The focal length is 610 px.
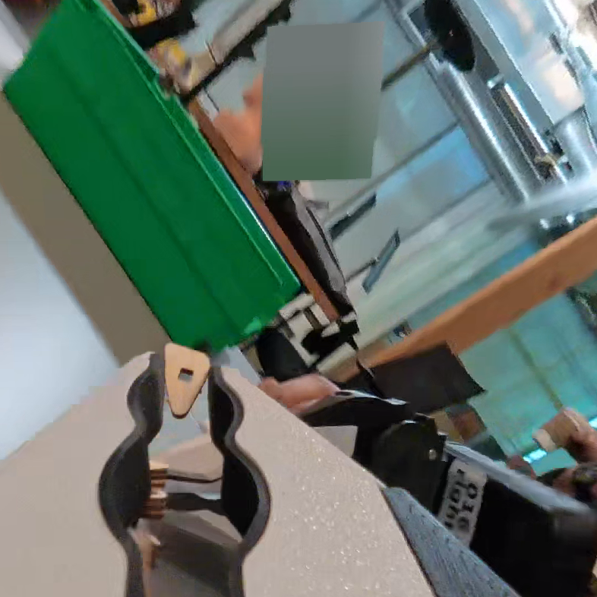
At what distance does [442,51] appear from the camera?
357.2cm

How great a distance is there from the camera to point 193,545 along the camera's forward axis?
1.006 ft

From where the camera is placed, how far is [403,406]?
0.976 ft

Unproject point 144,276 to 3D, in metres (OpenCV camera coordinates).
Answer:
(-0.132, -0.011, 0.510)

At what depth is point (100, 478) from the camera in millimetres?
87

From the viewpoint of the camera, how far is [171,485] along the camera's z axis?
238 millimetres

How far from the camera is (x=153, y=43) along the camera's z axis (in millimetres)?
3595

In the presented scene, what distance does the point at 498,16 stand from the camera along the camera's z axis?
17.781 ft

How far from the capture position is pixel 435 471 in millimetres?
314

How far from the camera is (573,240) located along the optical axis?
295.9 centimetres

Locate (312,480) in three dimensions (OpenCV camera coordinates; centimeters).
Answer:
(0.2, 3.0, 9.3)
